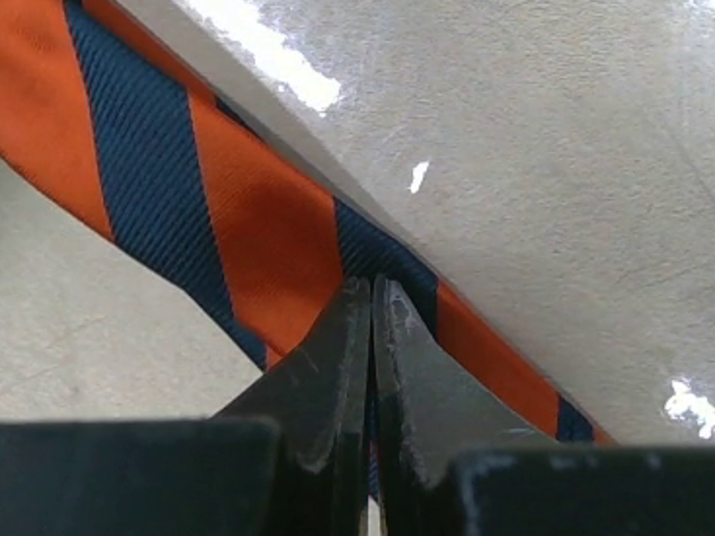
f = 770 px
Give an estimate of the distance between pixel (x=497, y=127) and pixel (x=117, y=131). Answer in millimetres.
70
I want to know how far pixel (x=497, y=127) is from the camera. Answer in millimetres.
138
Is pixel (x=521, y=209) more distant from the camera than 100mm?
yes
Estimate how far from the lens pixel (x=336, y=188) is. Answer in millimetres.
150
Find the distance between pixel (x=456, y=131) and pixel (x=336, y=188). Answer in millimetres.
26
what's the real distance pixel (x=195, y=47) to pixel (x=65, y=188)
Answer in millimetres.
37
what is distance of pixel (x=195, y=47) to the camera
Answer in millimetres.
148
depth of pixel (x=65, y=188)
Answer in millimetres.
147
